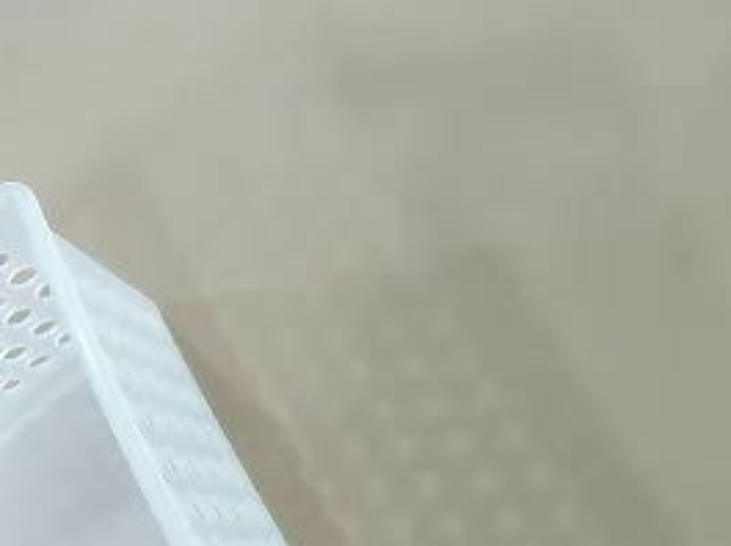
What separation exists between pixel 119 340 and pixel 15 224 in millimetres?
37

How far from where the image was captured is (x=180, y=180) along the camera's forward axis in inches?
11.75

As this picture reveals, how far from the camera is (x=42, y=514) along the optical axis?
0.286 metres

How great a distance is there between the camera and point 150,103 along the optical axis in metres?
0.309

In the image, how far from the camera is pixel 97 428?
28.7 cm

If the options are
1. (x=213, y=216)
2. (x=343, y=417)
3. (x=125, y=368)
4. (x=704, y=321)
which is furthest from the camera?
(x=213, y=216)

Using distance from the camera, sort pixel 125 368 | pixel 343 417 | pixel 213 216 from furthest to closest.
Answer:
pixel 213 216
pixel 343 417
pixel 125 368

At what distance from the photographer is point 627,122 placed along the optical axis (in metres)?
0.262

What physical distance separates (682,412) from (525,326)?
0.047 meters

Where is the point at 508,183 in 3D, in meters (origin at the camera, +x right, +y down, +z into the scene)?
(0.038, -0.025, 0.268)

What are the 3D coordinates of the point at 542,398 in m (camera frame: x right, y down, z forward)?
(0.045, 0.032, 0.251)

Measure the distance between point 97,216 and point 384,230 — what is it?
94 millimetres

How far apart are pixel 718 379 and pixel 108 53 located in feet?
0.707

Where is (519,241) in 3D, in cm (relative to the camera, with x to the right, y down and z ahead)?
(4.1, -0.9, 26.3)

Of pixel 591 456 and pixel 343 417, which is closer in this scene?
pixel 591 456

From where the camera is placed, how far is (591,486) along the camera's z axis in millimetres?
242

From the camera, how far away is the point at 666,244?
0.825 ft

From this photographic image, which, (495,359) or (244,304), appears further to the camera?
(244,304)

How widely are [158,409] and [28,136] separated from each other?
13.6cm

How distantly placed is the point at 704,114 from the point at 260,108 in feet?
0.421

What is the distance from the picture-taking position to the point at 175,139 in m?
0.303

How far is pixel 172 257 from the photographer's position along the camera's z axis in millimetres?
293

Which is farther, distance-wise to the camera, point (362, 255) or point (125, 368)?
point (362, 255)
